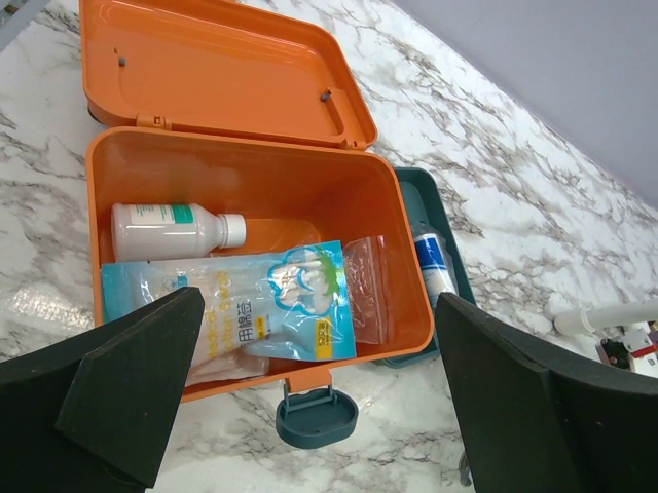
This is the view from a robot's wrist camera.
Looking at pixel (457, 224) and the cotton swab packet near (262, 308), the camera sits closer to the cotton swab packet near (262, 308).
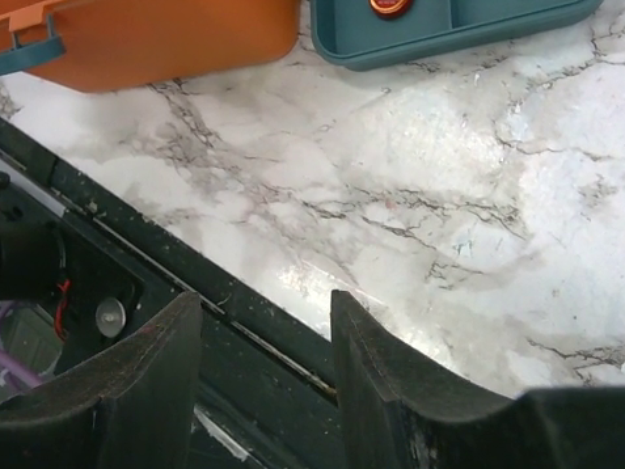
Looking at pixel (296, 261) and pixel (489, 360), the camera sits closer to pixel (489, 360).
